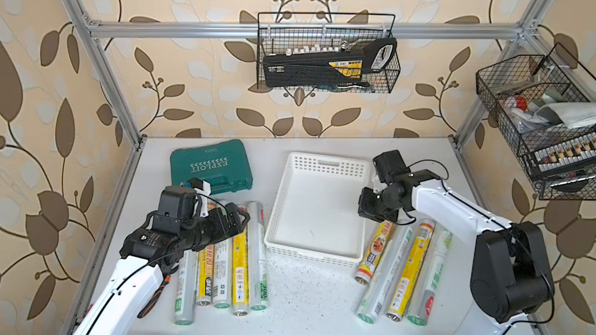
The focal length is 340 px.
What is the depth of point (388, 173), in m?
0.747
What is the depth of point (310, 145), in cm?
125.6
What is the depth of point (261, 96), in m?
1.125
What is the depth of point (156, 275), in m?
0.513
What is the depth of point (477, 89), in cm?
90.4
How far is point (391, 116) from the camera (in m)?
1.186
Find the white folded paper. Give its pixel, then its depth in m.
(573, 115), 0.646 m
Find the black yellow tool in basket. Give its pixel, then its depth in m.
(349, 63), 0.821 m
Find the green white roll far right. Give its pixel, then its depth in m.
(429, 275), 0.869 m
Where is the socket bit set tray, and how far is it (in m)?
(580, 152), 0.675 m
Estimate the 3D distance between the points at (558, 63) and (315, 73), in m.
0.581
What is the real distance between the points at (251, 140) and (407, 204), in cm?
67.4
